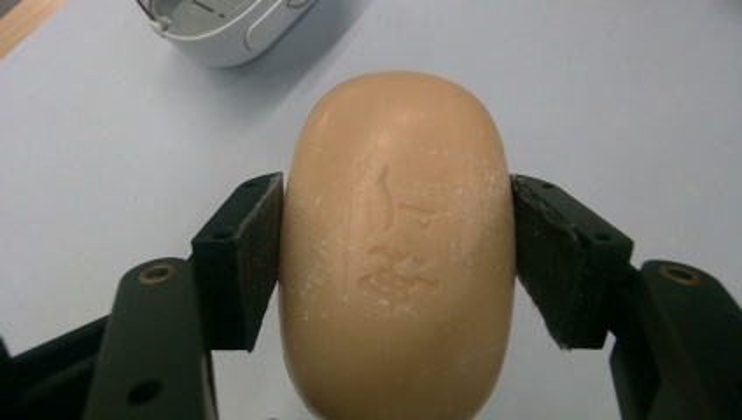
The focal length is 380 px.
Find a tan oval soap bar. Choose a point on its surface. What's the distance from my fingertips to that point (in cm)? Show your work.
Where the fingertips would meet: pixel (387, 193), depth ≈ 10.8 cm
Tan oval soap bar: pixel (398, 235), depth ≈ 8.3 cm
Forward = object depth - fingertip depth = 8.3 - 10.8 = -2.5 cm
Right of the fingertips ≈ 0.1 cm
Down from the fingertips ≈ 1.0 cm
Total distance = √(forward² + right² + down²) = √((-2.5)² + 0.1² + 1.0²) = 2.7 cm
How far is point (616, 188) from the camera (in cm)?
21.1
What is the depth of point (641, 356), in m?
0.066
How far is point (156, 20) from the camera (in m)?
0.204
